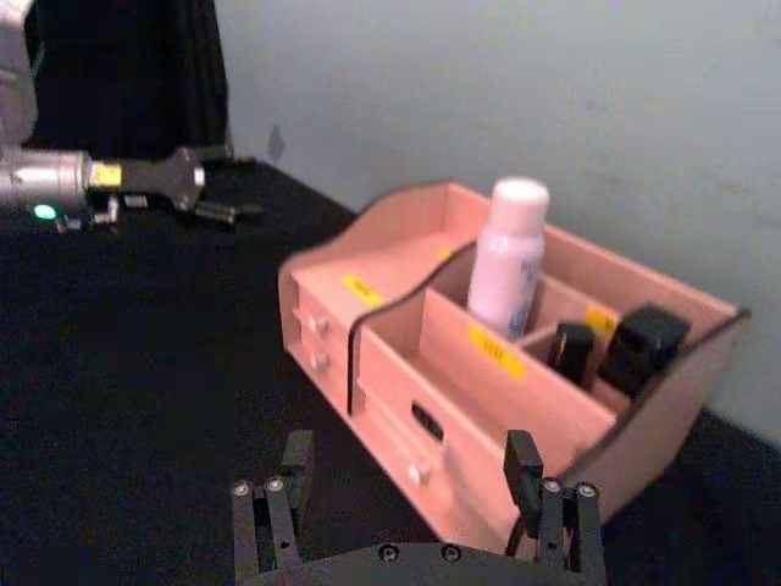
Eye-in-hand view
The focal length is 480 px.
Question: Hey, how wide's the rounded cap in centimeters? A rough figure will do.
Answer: Side to side, the width of the rounded cap is about 3 cm.

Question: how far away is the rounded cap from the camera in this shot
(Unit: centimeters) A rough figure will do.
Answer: From the viewpoint of this photo, the rounded cap is 29 cm away.

